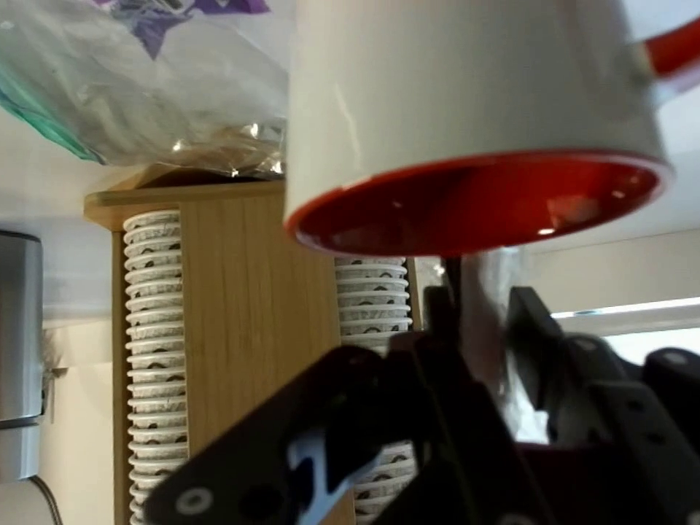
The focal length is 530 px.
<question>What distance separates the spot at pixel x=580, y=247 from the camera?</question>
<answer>0.854 metres</answer>
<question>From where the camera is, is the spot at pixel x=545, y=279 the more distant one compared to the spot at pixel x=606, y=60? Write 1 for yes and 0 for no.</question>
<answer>1</answer>
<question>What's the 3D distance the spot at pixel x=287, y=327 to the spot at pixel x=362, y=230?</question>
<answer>0.187 metres</answer>
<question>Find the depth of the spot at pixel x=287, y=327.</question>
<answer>0.330 metres</answer>
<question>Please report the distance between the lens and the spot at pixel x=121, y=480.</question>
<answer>0.359 metres</answer>
